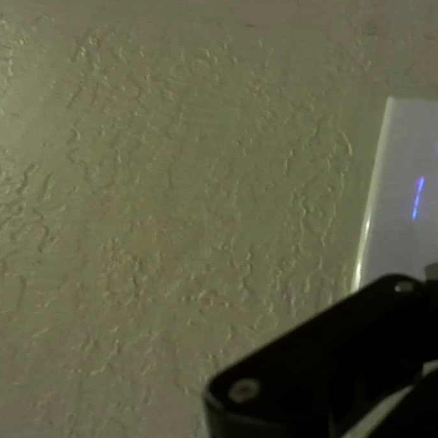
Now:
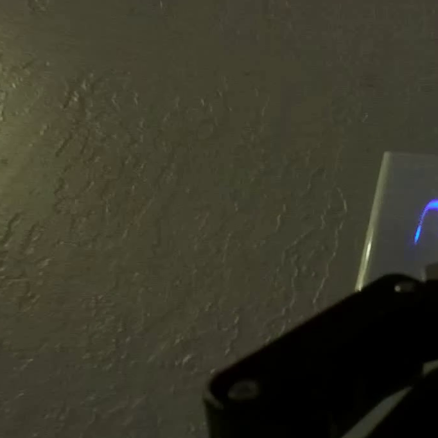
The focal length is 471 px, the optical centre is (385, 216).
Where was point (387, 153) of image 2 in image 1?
[390, 98]
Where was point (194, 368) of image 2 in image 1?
[209, 302]
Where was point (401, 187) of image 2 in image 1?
[404, 131]
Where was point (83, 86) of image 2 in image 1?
[89, 41]
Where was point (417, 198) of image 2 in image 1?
[421, 141]
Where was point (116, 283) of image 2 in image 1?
[131, 226]
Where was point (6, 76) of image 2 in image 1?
[13, 33]
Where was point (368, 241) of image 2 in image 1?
[373, 183]
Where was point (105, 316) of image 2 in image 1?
[122, 256]
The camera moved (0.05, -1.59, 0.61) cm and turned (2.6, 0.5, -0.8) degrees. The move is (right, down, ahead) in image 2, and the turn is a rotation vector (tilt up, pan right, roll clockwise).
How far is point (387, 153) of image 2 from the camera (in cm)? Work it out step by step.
In image 1: (390, 98)
Lens distortion: small
Corrected for the turn = (390, 98) rotated by (-2.6, -0.5, 0.8) degrees = (387, 121)
Disparity in y = 121 - 153 = -32 px
Pixels from centre = 121 - 216 = -95 px
Depth = (focal length * move down - pixels from centre * move ahead) / disparity = (471 * (-1.59) - (-95) * 0.61) / (-32) = (-748.89 - (-57.95)) / (-32) = -690.94 / (-32) = 21.6 cm
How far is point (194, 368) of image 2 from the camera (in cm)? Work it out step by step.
In image 1: (209, 302)
Lens distortion: small
Corrected for the turn = (209, 302) rotated by (-2.6, -0.5, 0.8) degrees = (201, 322)
Disparity in y = 322 - 368 = -46 px
Pixels from centre = 322 - 216 = 106 px
Depth = (focal length * move down - pixels from centre * move ahead) / disparity = (471 * (-1.59) - 106 * 0.61) / (-46) = (-748.89 - 64.66) / (-46) = -813.55 / (-46) = 17.7 cm
